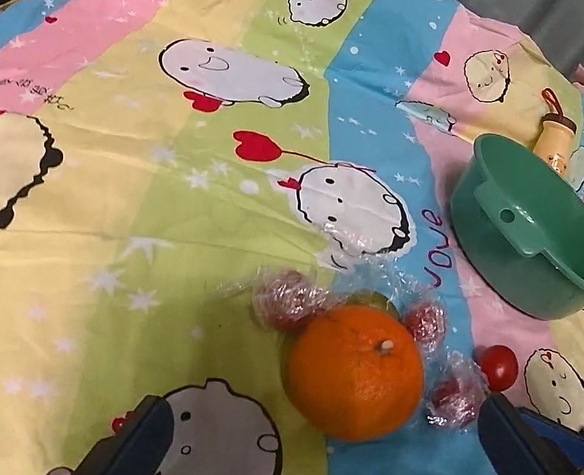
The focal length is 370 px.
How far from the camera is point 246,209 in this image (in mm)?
238

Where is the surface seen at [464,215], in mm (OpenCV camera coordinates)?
(150, -24, 299)

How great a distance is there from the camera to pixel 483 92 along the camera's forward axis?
481mm

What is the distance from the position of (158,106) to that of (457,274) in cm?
28.4

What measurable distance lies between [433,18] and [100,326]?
0.557 m

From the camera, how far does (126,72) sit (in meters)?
0.298

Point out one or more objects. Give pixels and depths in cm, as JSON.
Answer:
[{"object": "striped cartoon bedsheet", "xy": [30, 291], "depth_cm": 15.0}, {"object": "orange", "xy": [353, 374], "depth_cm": 13.8}]

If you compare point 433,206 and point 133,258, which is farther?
point 433,206

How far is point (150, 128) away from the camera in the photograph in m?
0.257

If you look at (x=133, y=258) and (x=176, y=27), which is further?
(x=176, y=27)

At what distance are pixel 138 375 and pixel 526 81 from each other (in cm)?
66.2

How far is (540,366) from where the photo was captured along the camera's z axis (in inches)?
9.63

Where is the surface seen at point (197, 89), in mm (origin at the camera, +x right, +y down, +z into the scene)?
(-90, -141, 320)

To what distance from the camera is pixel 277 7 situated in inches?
16.74

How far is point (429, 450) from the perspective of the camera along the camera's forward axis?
0.542 feet

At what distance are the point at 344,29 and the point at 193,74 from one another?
0.782ft

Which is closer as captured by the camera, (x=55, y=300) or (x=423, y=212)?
(x=55, y=300)

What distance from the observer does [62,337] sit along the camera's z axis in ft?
0.470
